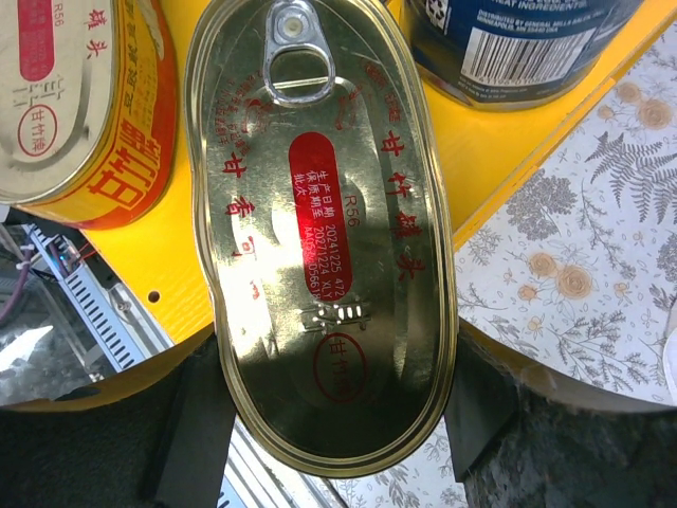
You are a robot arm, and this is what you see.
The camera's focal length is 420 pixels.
<question>Tell me: the point at (512, 356) or the point at (562, 333), which is nearer the camera?
a: the point at (562, 333)
b: the point at (512, 356)</question>
<answer>b</answer>
<question>what depth is the point at (92, 53) at
a: 5.7 inches
b: 12.0 inches
c: 3.9 inches
d: 8.3 inches</question>
<answer>a</answer>
<question>the depth at the point at (352, 422)?
a: 2.9 inches
b: 1.9 inches
c: 4.3 inches</question>
<answer>c</answer>
<question>Which one is more distant from the lens: the point at (239, 174) or the point at (140, 16)?
a: the point at (140, 16)
b: the point at (239, 174)</question>
<answer>a</answer>
<question>How far is the point at (373, 162) from me, looking through this camera?
a: 4.4 inches
b: 2.5 inches</question>
<answer>a</answer>
